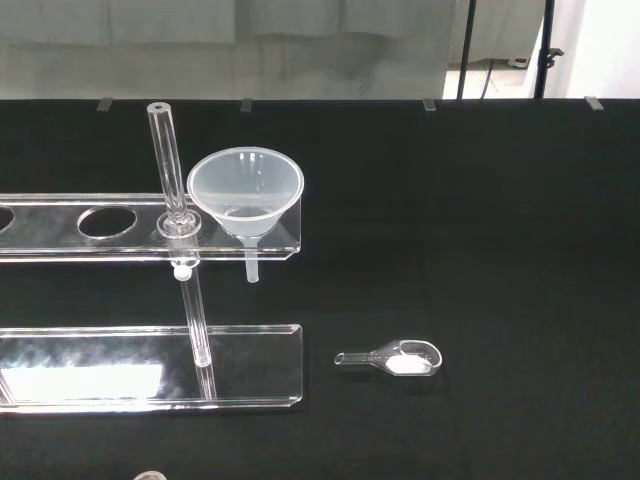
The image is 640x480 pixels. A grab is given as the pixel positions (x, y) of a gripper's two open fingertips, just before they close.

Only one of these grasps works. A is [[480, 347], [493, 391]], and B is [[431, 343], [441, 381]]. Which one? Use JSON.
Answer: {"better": "B", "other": "misses"}

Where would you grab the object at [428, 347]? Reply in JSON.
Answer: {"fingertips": [[432, 342], [436, 385]]}

